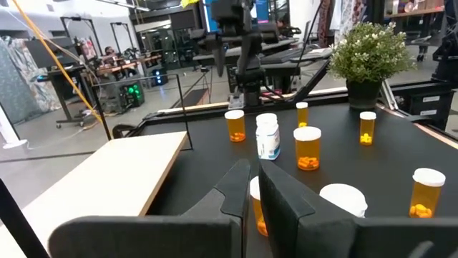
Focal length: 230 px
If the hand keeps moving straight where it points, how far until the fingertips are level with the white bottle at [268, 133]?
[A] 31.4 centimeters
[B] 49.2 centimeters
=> [A] 31.4 centimeters
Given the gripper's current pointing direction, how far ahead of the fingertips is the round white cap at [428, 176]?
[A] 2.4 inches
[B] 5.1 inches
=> [B] 5.1 inches
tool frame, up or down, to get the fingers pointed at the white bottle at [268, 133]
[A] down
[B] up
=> [A] down
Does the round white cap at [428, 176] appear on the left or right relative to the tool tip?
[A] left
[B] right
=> [B] right
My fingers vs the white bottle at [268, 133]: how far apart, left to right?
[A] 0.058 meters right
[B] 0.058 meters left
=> [A] 0.058 meters right
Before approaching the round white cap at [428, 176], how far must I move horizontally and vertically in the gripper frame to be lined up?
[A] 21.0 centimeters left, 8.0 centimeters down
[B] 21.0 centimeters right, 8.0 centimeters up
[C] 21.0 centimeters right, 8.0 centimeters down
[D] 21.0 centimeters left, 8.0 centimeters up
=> [C] 21.0 centimeters right, 8.0 centimeters down
